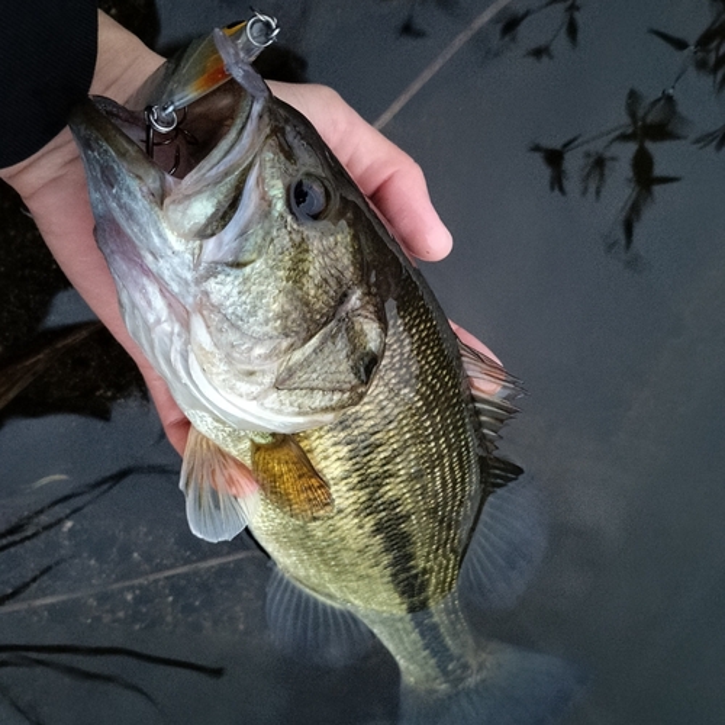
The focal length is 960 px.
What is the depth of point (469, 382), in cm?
43.4
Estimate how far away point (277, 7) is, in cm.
52.7
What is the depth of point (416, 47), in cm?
55.1
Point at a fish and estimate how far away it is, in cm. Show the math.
Location: (325, 396)
Edge pixels: (157, 89), (505, 721)
Size in the image = √((505 - 157)² + (721 - 89)²) = 721 px
Actual size ≈ 30.0 cm
Distance = focal length × actual size / size in the image = 960 × 30.0 / 721 = 39.9 cm
